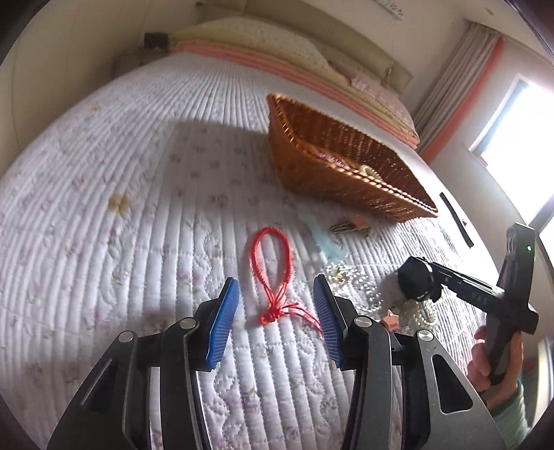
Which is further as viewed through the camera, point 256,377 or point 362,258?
point 362,258

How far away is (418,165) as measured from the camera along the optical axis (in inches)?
36.64

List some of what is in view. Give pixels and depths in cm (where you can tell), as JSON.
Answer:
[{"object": "red cord bracelet", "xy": [272, 263]}, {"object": "quilted bed cover", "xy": [102, 207], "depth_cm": 12.6}]

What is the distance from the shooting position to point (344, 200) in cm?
25.1

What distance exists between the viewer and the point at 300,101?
0.604m

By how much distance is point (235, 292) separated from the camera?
4.39 inches

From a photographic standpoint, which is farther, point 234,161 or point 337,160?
point 337,160

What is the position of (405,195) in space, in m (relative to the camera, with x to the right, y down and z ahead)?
(0.155, -0.036, 0.226)

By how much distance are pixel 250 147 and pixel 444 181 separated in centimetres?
215.2

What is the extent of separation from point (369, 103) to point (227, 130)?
3.911ft

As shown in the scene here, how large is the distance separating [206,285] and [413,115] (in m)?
2.627

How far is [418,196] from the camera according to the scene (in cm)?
31.1

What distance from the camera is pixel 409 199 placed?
9.06 inches

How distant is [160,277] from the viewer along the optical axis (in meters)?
0.119

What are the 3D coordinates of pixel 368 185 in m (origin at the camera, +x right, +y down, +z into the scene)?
(0.092, -0.040, 0.200)

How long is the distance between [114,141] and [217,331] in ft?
0.746

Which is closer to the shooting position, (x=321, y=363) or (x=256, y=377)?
(x=256, y=377)

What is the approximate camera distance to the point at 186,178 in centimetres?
18.2
